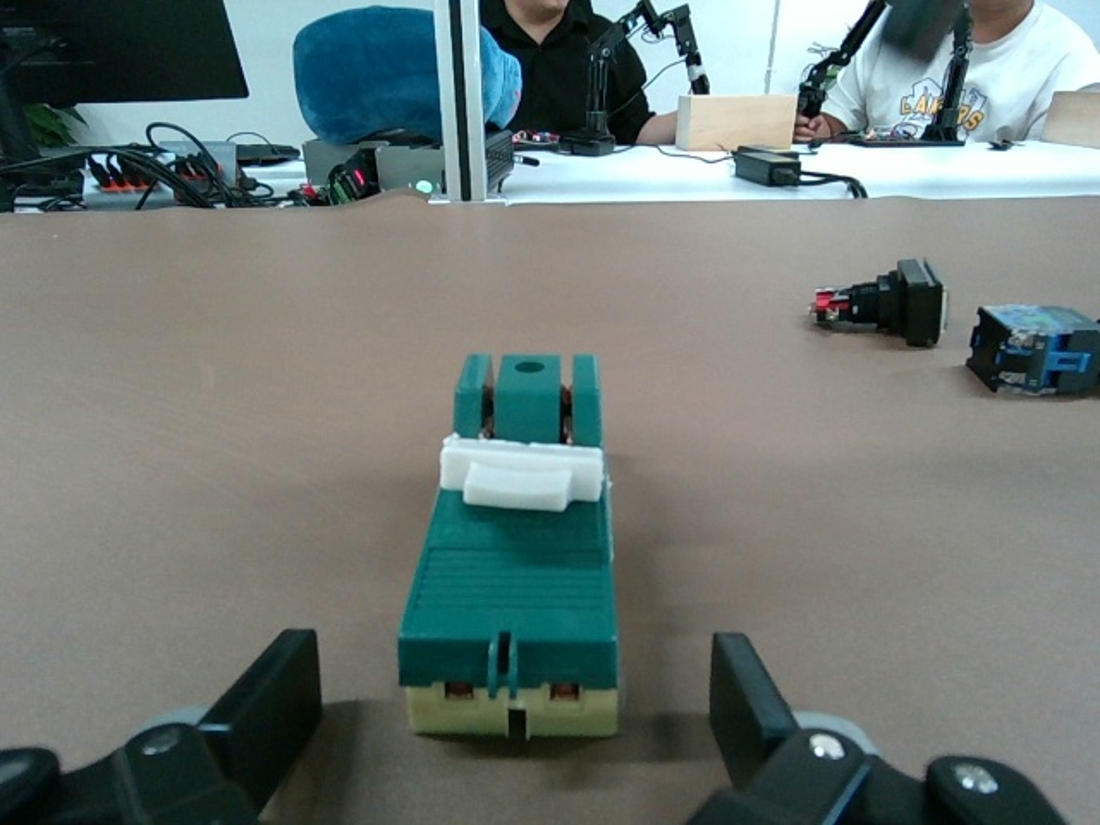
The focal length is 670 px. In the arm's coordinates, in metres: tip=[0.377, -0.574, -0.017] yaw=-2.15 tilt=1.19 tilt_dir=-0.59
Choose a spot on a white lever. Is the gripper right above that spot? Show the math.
White lever: pixel (519, 473)
Where the gripper would land: (513, 671)
Gap right in the picture ≈ 0.003 m
Gap up in the picture ≈ 0.009 m
Picture right, in the arm's axes = (cos(yaw), sin(yaw)) = (cos(-2.15), sin(-2.15)) = (-0.547, -0.837)
Picture up, in the arm's axes = (-sin(yaw), cos(yaw)) = (0.837, -0.547)
Move = gap right × picture right + gap up × picture up = 0.003 × (-0.547, -0.837) + 0.009 × (0.837, -0.547) = (0.006, -0.007) m
Goal = tip + move = (0.377, -0.574) + (0.006, -0.007) = (0.383, -0.581) m
Distance to move = √(0.006² + (-0.007)²) = 0.009 m
Lined up (within 0.02 m)? 0.009 < 0.02, so yes
